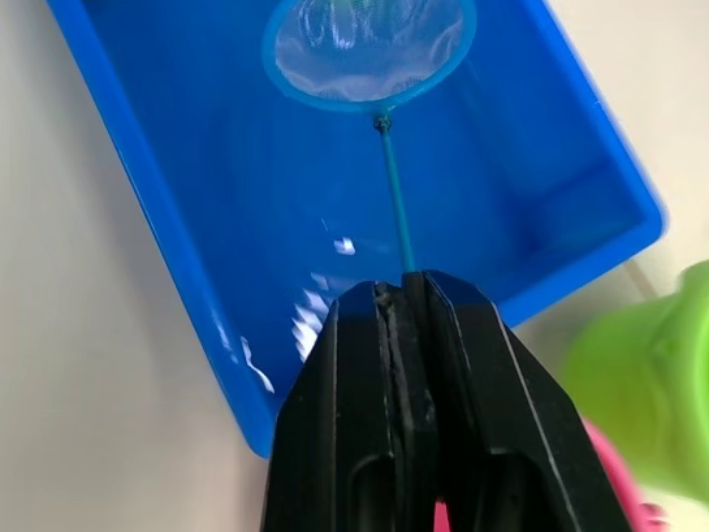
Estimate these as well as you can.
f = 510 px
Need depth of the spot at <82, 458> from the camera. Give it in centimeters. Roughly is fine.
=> approx. 19 centimeters
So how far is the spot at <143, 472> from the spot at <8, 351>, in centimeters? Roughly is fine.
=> approx. 7 centimeters
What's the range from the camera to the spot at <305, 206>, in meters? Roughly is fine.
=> approx. 0.23 meters
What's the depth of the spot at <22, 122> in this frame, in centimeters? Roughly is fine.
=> approx. 21 centimeters
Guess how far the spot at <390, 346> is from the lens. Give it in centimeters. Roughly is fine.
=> approx. 7 centimeters
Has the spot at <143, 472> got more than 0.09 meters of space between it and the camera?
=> yes
